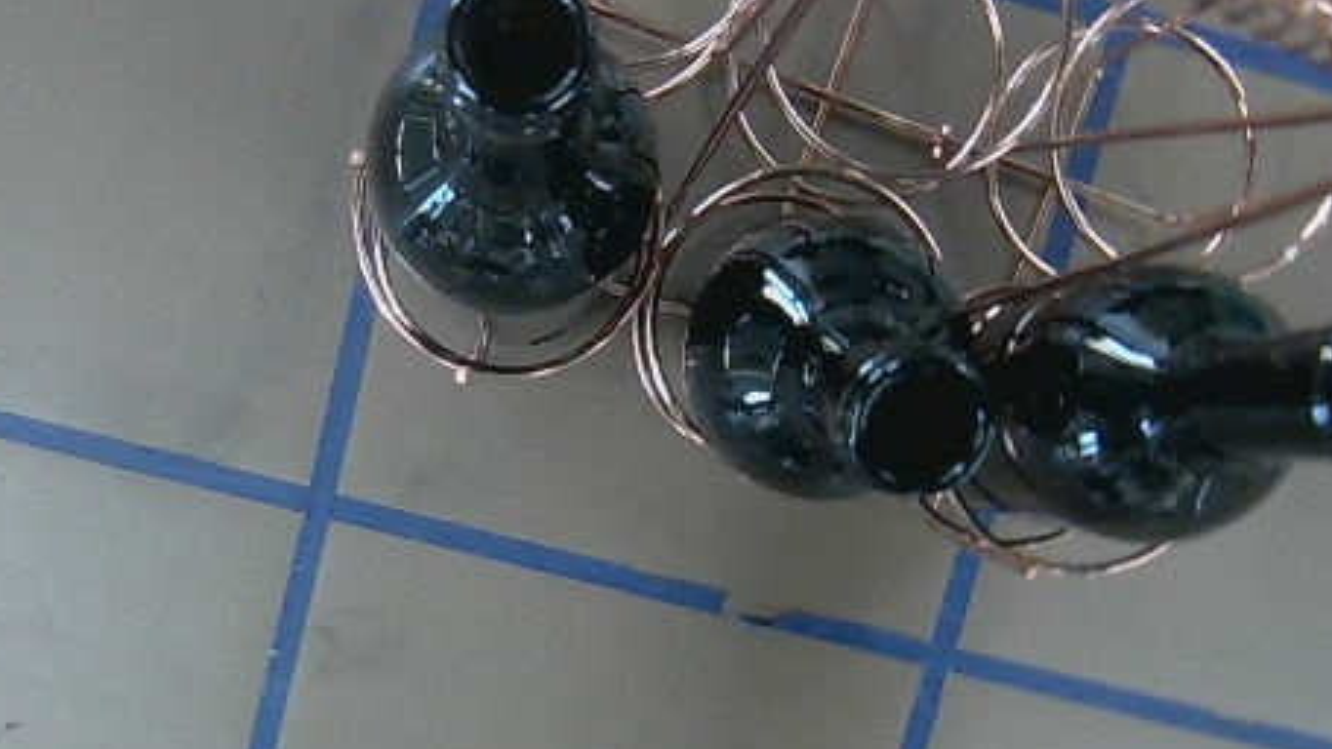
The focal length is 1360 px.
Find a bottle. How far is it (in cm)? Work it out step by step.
Location: (1157, 396)
Edge pixels: (1205, 530), (1251, 298)
Apparent span = sqrt((1251 - 1205)**2 + (530 - 298)**2) = 237 px
True span ~ 5.4 cm
Depth = focal length * true span / apparent span = 1360 * 5.4 / 237 = 31.0 cm
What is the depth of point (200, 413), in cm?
49.6
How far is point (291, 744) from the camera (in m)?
0.514
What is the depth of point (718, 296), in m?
0.347
